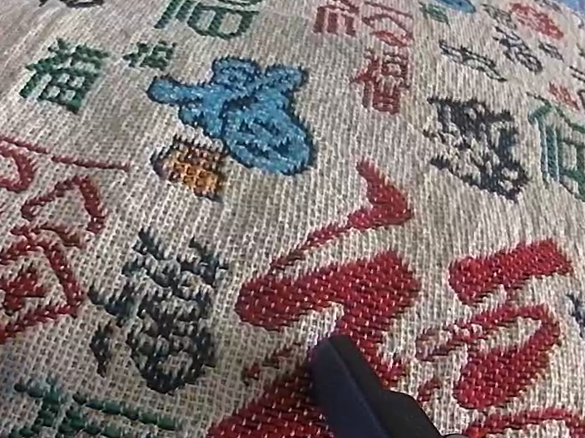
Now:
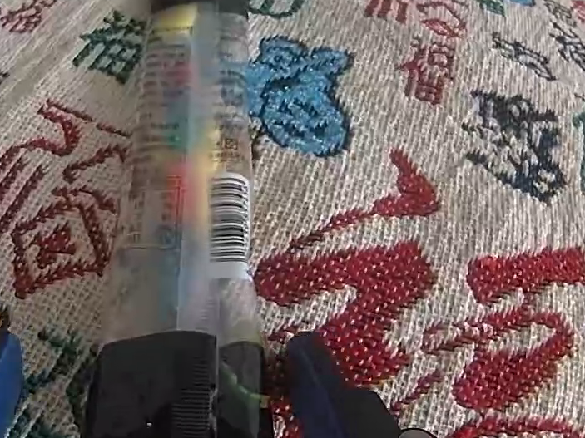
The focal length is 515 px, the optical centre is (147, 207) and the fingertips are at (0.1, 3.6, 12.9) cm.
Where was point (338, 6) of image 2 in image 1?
[287, 23]
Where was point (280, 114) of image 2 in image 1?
[241, 134]
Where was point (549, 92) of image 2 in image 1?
[503, 93]
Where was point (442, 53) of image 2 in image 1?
[395, 63]
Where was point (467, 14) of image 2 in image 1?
[412, 24]
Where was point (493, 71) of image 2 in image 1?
[446, 77]
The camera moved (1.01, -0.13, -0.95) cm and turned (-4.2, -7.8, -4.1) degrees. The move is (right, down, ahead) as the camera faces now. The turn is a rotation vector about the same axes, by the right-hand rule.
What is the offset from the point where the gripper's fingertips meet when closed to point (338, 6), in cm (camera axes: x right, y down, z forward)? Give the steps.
In image 1: (287, 23)
Lens distortion: too large to triangulate
Depth ≈ 19.5 cm
Right of the camera ≈ 8.1 cm
Down from the camera ≈ -8.5 cm
From the fingertips = (right, down, depth) - fingertips = (8.1, -8.5, 19.5) - (0.1, 3.6, 12.9) = (8.0, -12.1, 6.6) cm
Between the fingers? no
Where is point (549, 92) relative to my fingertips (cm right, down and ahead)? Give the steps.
In image 1: (503, 93)
Lens distortion: too large to triangulate
Depth ≈ 15.6 cm
Right of the camera ≈ 16.2 cm
Down from the camera ≈ -4.6 cm
From the fingertips = (right, down, depth) - fingertips = (16.2, -4.6, 15.6) - (0.1, 3.6, 12.9) = (16.1, -8.2, 2.7) cm
Between the fingers? no
